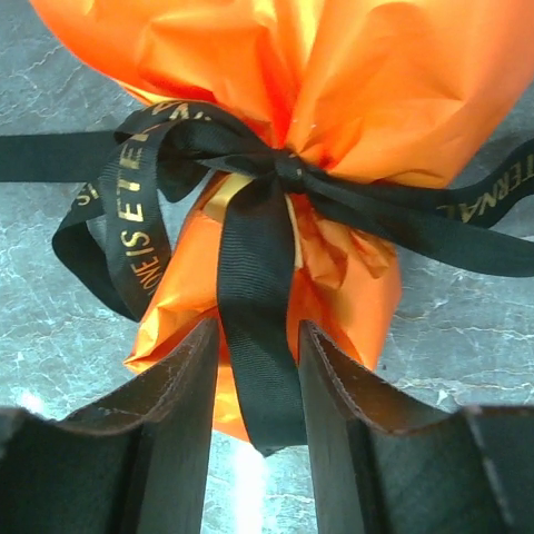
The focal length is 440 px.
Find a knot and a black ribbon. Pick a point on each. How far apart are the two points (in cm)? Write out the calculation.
Knot: pixel (292, 167), depth ≈ 13.9 cm
Black ribbon: pixel (170, 144), depth ≈ 13.4 cm
Offset across the image ≈ 3.8 cm
Depth offset = 13.9 - 13.4 = 0.5 cm
Distance = √(offset across the image² + depth offset²) = √(3.8² + 0.5²) = 3.8 cm
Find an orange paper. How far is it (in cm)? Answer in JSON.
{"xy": [383, 89], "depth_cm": 11.4}
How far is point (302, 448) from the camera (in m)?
0.232
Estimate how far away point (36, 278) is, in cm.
25.7
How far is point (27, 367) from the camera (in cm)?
28.0
